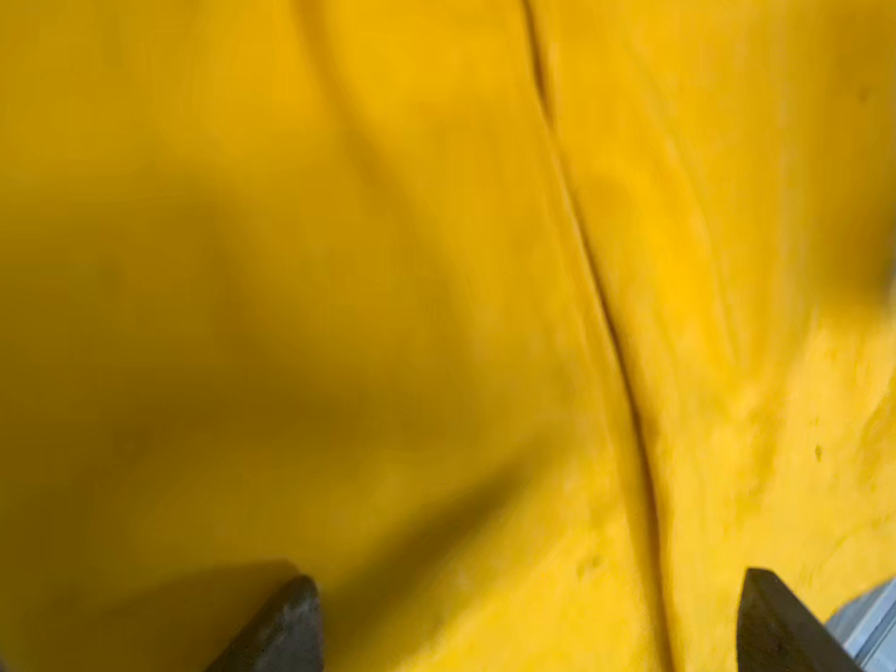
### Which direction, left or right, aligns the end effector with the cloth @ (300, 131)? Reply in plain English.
Horizontally, the cloth @ (300, 131) is offset from the gripper to the left.

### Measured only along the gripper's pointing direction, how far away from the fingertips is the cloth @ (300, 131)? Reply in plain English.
Ignoring sideways offset, the cloth @ (300, 131) is ahead of the fingertips along the approach axis by 2.5 cm.

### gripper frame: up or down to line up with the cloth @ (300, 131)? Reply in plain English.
In the tool frame, the vertical direction toward the cloth @ (300, 131) is up.

